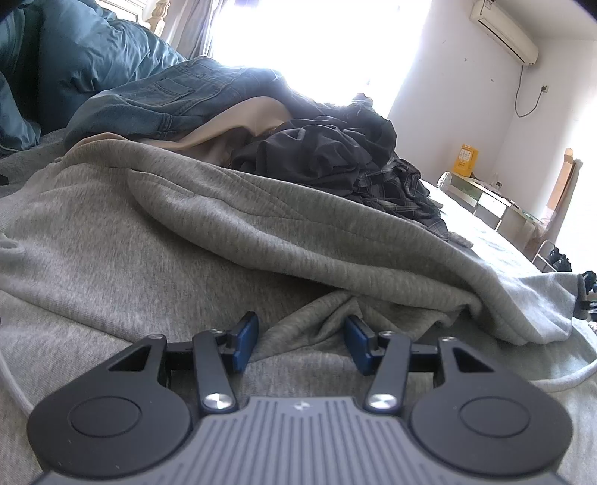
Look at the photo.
viewer distance to pixel (234, 87) (centimeters): 37.5
depth to pixel (215, 261) (centimeters): 16.1
measured depth of pixel (165, 32) (centimeters): 129.1
camera depth of pixel (327, 60) (centimeters): 224.3
distance from camera to pixel (277, 102) (centimeters): 40.3
depth of pixel (86, 127) (centimeters): 26.0
pixel (377, 281) depth (from camera) (centimeters): 14.3
real distance pixel (215, 261) to pixel (327, 60) (centimeters): 283.6
